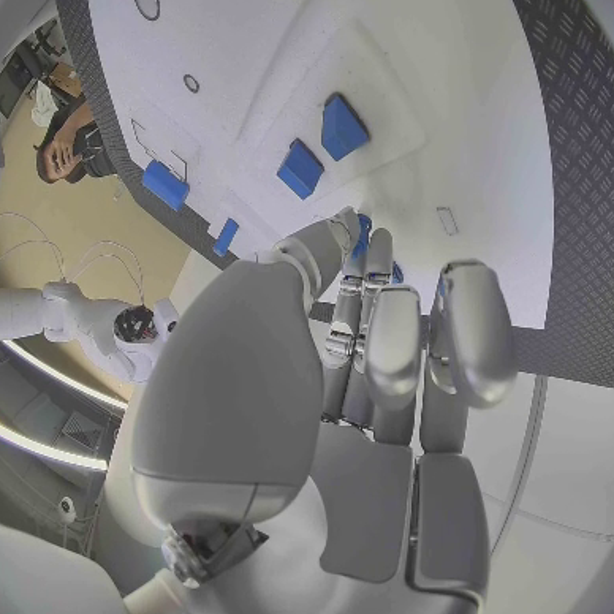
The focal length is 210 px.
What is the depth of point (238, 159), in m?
0.157
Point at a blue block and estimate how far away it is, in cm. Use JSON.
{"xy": [344, 130], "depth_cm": 8.1}
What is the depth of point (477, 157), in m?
0.069
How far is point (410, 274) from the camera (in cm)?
17.1
